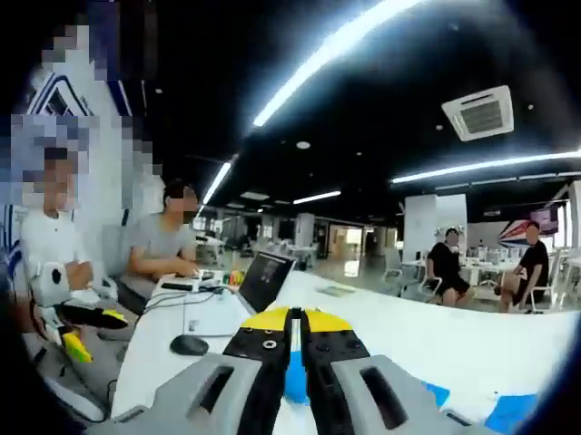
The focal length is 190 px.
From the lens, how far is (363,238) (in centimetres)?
477.6

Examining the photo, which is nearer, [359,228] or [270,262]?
[270,262]

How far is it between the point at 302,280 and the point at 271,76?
6.674 ft

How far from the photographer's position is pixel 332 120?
7.557 ft

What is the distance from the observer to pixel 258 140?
2984 mm

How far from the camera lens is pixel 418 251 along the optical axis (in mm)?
4332

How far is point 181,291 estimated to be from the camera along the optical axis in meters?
0.731

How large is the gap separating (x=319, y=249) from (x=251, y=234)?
1838mm

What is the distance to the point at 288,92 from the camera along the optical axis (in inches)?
69.83

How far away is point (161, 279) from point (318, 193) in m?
4.482

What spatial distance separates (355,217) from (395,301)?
4.212 metres

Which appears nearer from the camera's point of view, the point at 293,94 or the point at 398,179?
the point at 293,94

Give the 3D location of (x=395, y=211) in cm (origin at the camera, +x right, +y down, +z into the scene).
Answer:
(278.4, -19.8, 483.4)

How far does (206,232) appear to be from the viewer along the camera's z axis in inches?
195.58

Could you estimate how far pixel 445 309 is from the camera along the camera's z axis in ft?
2.012

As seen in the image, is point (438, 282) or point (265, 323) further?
point (438, 282)

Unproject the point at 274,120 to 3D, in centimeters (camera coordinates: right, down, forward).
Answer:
(-29.5, -139.8, 247.7)

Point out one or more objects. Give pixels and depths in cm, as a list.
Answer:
- person [166, 246]: 99.6 cm
- laptop [261, 281]: 66.6 cm
